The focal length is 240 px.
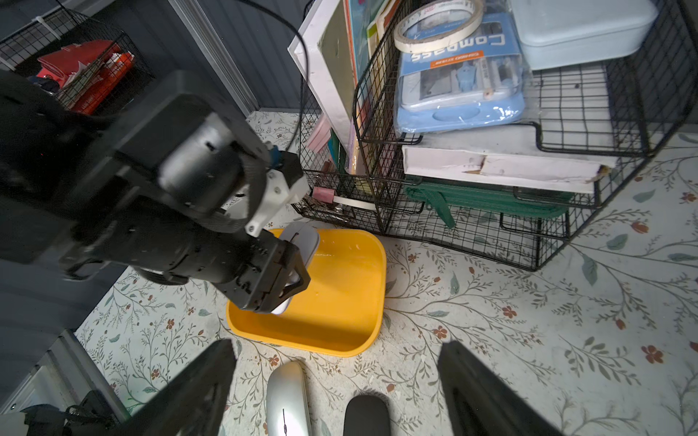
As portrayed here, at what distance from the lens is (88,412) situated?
0.416 m

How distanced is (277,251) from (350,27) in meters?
0.221

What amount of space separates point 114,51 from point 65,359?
585 millimetres

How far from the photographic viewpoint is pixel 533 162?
8.50 inches

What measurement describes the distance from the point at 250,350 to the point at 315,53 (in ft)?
1.360

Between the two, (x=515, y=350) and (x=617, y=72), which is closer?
(x=617, y=72)

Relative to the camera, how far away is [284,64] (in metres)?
0.630

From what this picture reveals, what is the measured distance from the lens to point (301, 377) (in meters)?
0.346

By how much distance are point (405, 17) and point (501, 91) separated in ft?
0.535

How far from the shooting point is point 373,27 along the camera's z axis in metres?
0.276

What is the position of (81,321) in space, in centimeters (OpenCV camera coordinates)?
(-60.8, 23.5, 57.6)

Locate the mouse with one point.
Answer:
[302,235]

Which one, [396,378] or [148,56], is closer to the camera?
[396,378]

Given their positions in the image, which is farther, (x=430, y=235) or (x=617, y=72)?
(x=430, y=235)

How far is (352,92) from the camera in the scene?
325mm

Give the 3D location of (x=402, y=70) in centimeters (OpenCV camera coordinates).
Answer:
(6.7, -14.3, 26.1)

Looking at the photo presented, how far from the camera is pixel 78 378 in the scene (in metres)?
0.476

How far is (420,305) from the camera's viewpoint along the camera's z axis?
360 mm
